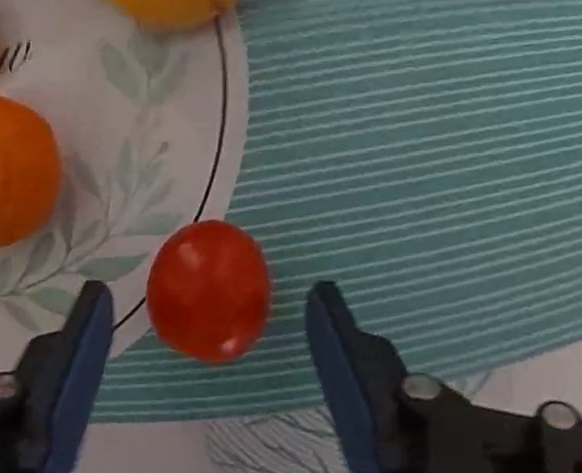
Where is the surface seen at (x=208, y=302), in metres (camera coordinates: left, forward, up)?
(0.020, 0.119, -0.017)

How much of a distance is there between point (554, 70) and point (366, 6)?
0.07 m

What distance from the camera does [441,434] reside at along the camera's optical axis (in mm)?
72

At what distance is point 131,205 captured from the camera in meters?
0.14

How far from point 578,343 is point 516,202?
54 mm

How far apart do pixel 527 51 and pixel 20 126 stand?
0.531 feet

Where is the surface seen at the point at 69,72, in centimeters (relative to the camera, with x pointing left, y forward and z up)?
(7.4, 14.5, 5.4)

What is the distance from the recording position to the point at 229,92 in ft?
0.47

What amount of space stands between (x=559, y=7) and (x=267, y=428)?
0.17 m

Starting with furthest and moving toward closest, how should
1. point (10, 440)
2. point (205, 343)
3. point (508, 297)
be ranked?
point (508, 297) → point (205, 343) → point (10, 440)

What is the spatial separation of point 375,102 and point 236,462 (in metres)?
0.12

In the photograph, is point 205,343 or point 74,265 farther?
point 74,265

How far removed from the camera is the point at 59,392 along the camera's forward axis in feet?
0.25

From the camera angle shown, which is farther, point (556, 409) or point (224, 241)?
point (224, 241)

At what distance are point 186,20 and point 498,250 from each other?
0.381 feet

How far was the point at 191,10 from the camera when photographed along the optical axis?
0.397 ft

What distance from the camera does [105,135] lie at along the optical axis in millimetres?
145

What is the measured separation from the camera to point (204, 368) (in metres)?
0.14

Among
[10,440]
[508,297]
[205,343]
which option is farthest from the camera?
[508,297]

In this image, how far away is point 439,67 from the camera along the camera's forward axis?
0.14 metres

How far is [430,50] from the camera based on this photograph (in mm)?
144

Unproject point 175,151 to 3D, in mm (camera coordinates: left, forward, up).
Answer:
(35, 145, 26)

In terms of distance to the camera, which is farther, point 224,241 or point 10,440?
point 224,241
